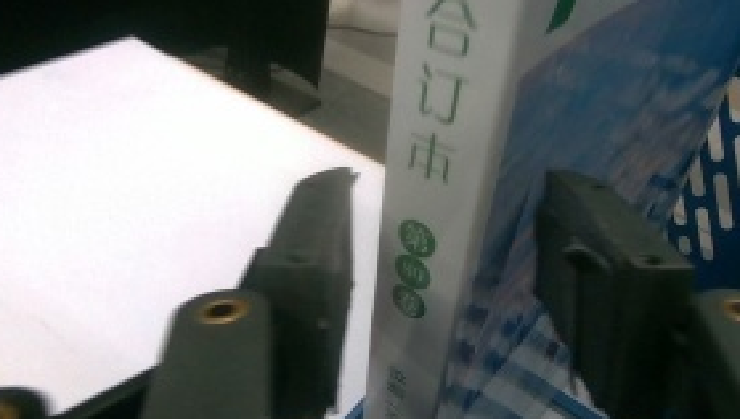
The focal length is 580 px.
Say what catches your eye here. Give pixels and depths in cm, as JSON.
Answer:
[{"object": "white-spined book", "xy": [449, 123], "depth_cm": 7.8}]

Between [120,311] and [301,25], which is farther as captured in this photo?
[301,25]

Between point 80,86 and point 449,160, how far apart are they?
1.405ft

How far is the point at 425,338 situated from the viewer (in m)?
0.088

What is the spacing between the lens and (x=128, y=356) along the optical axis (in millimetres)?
261

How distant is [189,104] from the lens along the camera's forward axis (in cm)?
42.5

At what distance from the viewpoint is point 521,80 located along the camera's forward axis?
7.5cm

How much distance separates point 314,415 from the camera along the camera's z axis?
0.077 meters

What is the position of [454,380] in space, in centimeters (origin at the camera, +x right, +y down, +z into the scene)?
(1.4, 2.8, 9.7)

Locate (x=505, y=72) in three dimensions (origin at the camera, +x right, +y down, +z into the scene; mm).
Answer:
(15, -15, 63)

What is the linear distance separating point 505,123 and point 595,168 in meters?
0.050

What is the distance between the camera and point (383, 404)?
0.100 metres

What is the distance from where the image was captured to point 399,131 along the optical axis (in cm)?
8.2

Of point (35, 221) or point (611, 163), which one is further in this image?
point (35, 221)

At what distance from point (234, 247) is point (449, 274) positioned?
0.826 feet

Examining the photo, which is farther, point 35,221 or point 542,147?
point 35,221

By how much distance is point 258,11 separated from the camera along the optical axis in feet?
4.512

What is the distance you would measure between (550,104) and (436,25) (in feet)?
0.110
